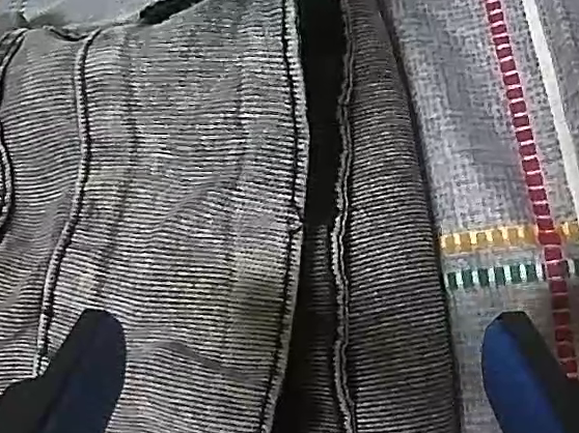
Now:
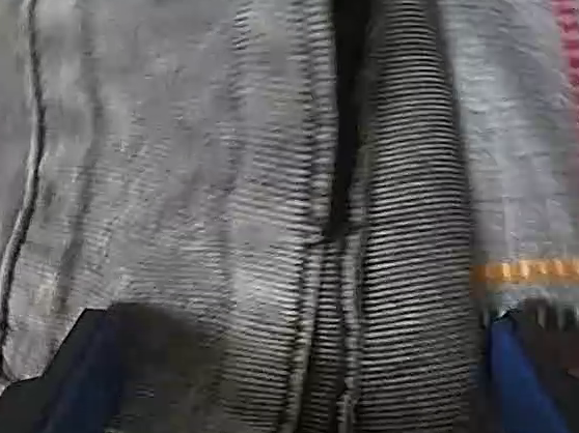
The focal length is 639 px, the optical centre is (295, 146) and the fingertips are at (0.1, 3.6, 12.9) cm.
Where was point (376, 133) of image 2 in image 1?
[351, 142]
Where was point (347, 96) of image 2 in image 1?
[325, 116]
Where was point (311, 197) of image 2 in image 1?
[294, 191]
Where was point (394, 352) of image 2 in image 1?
[375, 304]
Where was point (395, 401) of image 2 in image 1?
[378, 343]
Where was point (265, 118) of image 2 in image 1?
[259, 135]
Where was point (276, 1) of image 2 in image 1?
[266, 49]
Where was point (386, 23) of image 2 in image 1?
[356, 59]
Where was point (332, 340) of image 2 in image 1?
[324, 299]
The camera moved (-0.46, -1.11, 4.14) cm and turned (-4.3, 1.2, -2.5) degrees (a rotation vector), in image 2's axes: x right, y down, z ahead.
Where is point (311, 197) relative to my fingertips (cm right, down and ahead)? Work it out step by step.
In image 1: (294, 191)
Lens distortion: small
Without the rotation = (294, 191) rotated by (4.3, -1.2, 2.5) degrees = (280, 143)
Parallax in y = 143 - 197 = -54 px
Pixels from centre = 143 - 146 = -3 px
Depth = (focal length * move down - pixels from centre * move ahead) / parallax = (639 * (-1.11) - (-3) * 4.14) / (-54) = (-709.29 - (-12.42)) / (-54) = -696.87 / (-54) = 12.9 cm
Right of the camera = (x - centre x) * depth / focal length = (311 - 295) * 12.9 / 639 = 0.3 cm
Down from the camera = (y - centre y) * depth / focal length = (197 - 146) * 12.9 / 639 = 1.0 cm
From the fingertips = (right, down, depth) - fingertips = (0.3, 1.0, 12.9) - (0.1, 3.6, 12.9) = (0.2, -2.6, 0.0) cm
Would the fingertips close on that exact spot? no
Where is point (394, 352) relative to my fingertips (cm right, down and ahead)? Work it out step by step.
In image 1: (375, 304)
Lens distortion: small
Without the rotation = (375, 304) rotated by (4.3, -1.2, 2.5) degrees = (354, 257)
Parallax in y = 257 - 352 = -95 px
Pixels from centre = 257 - 146 = 111 px
Depth = (focal length * move down - pixels from centre * move ahead) / parallax = (639 * (-1.11) - 111 * 4.14) / (-95) = (-709.29 - 459.54) / (-95) = -1168.83 / (-95) = 12.3 cm
Right of the camera ~ 2.0 cm
Down from the camera ~ 4.2 cm
From the fingertips = (right, down, depth) - fingertips = (2.0, 4.2, 12.3) - (0.1, 3.6, 12.9) = (1.9, 0.6, -0.6) cm
Would the fingertips close on that exact spot? yes
